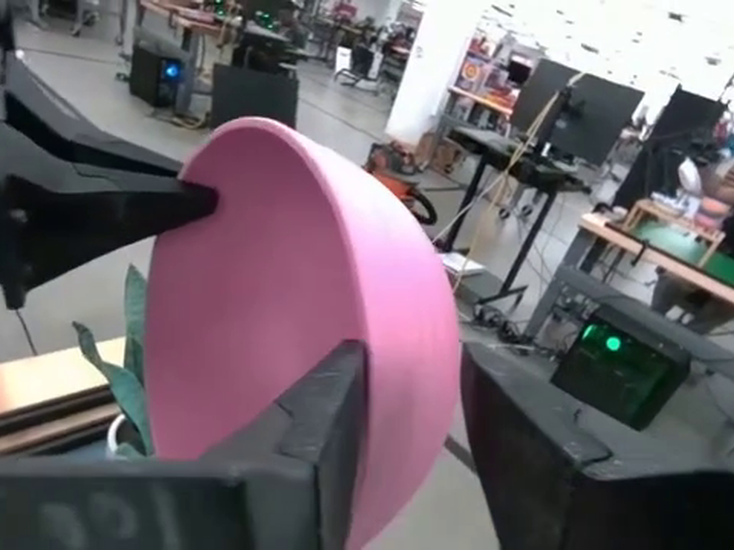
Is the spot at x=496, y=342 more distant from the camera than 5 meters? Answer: no
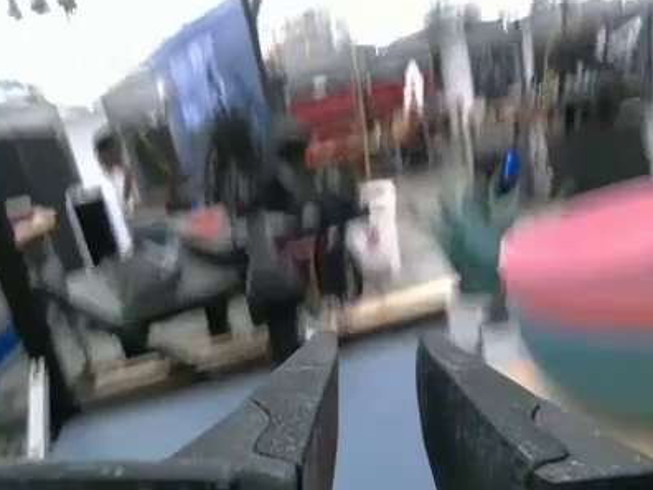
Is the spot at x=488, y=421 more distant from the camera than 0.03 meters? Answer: yes
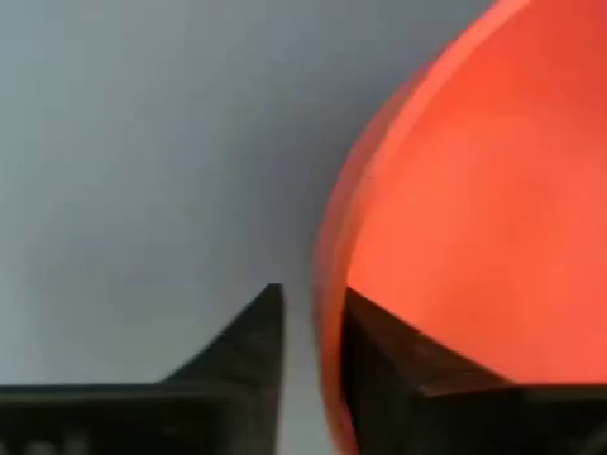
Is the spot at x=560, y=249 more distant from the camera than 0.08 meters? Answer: yes
